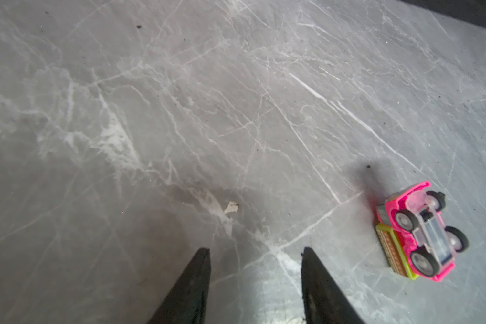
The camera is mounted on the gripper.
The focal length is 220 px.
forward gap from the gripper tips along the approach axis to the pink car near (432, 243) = 19 millimeters
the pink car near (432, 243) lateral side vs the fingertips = Right
